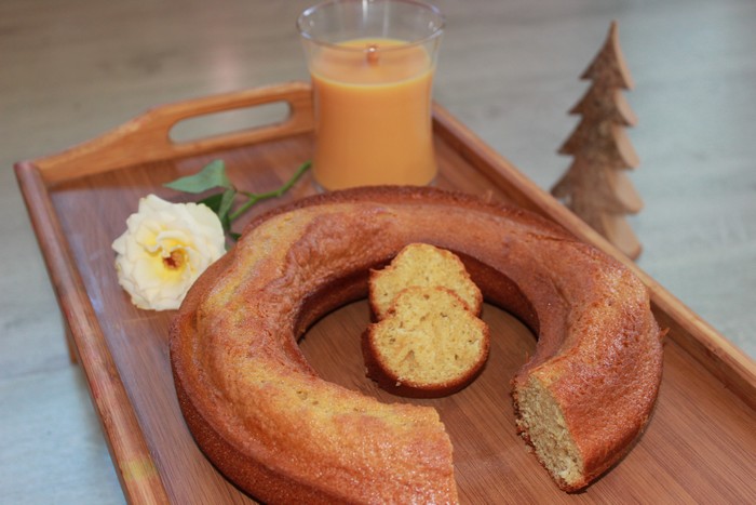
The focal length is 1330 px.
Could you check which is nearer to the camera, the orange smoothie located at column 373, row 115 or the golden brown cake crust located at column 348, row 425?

The golden brown cake crust.

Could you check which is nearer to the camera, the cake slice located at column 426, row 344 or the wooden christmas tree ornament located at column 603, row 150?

The cake slice.

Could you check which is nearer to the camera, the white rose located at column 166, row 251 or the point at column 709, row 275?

The white rose located at column 166, row 251.

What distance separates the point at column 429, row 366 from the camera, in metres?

0.669 metres.

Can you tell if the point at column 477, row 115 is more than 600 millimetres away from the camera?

Yes.

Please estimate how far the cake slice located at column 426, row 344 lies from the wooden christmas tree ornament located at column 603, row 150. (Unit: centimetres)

28.3 centimetres.

